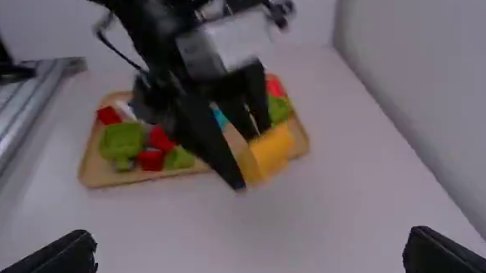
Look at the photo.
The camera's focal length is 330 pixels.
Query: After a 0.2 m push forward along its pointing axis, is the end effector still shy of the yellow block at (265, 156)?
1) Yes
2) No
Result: 2
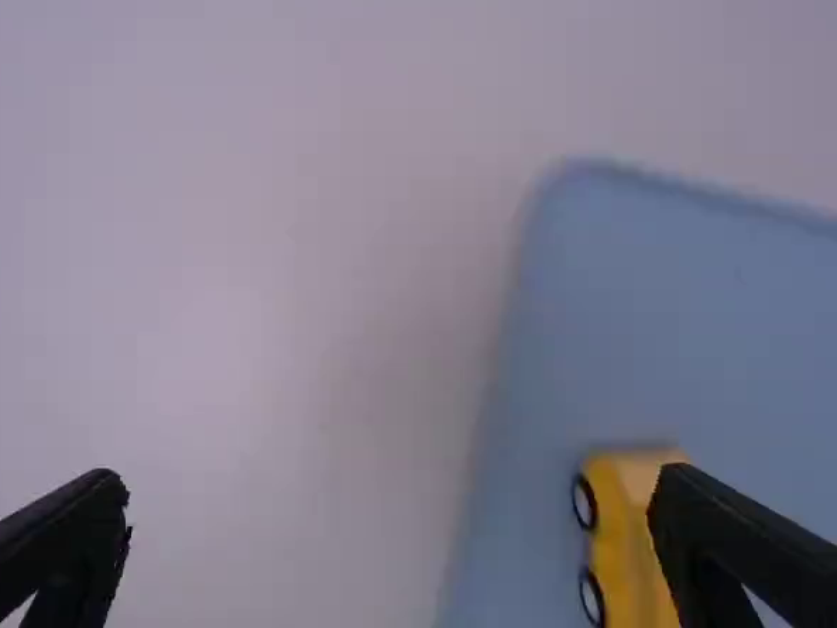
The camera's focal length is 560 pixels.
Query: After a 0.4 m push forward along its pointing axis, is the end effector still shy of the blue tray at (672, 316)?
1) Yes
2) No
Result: 2
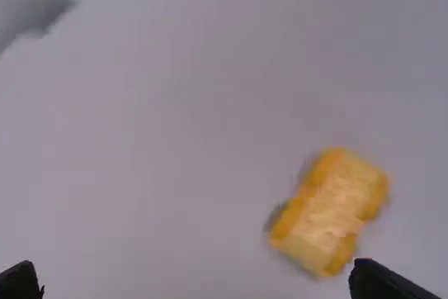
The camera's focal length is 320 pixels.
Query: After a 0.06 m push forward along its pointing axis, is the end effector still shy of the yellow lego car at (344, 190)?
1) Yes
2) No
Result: 1
